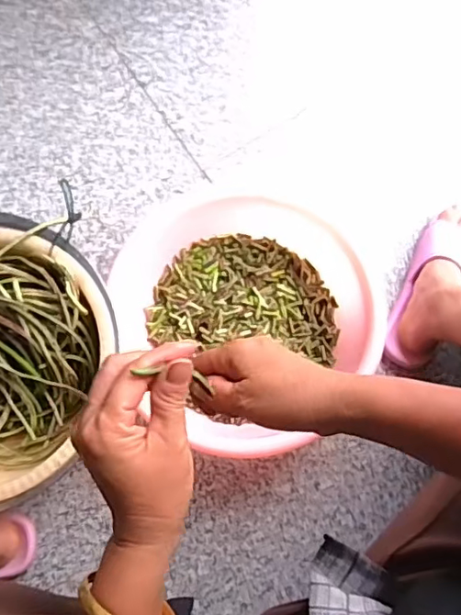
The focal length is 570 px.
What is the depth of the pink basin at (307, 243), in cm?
71.3
